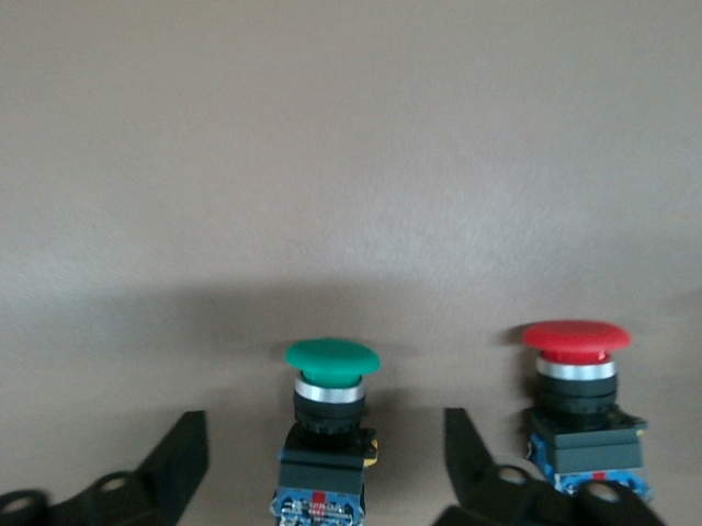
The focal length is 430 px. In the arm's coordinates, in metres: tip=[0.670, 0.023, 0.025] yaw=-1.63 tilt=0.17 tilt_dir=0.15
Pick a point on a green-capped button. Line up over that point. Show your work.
Green-capped button: pixel (328, 423)
Where the gripper would land: (325, 419)
Offset right in the image ≈ 0.001 m
Offset up in the image ≈ -0.001 m
Image right, in the arm's axes = (cos(yaw), sin(yaw)) = (cos(-1.63), sin(-1.63)) = (-0.059, -0.998)
Image up, in the arm's axes = (-sin(yaw), cos(yaw)) = (0.998, -0.059)
Move = offset right × image right + offset up × image up = 0.001 × (-0.059, -0.998) + (-0.001) × (0.998, -0.059) = (-0.001, -0.001) m
Target = tip + move = (0.670, 0.023) + (-0.001, -0.001) = (0.669, 0.022) m
Length of the move = √((-0.001)² + (-0.001)²) = 0.001 m
Lined up before the move (within 0.02 m)? 0.001 < 0.02, so yes
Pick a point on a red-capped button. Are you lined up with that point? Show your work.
Red-capped button: pixel (576, 395)
Where the gripper would land: (325, 419)
Offset right in the image ≈ 0.096 m
Offset up in the image ≈ 0.009 m
Image right, in the arm's axes = (cos(yaw), sin(yaw)) = (cos(-1.63), sin(-1.63)) = (-0.059, -0.998)
Image up, in the arm's axes = (-sin(yaw), cos(yaw)) = (0.998, -0.059)
Move = offset right × image right + offset up × image up = 0.096 × (-0.059, -0.998) + 0.009 × (0.998, -0.059) = (0.003, -0.096) m
Target = tip + move = (0.670, 0.023) + (0.003, -0.096) = (0.673, -0.073) m
Length of the move = √(0.003² + (-0.096)²) = 0.096 m
Lined up (within 0.02 m)? 0.096 ≥ 0.02, so no
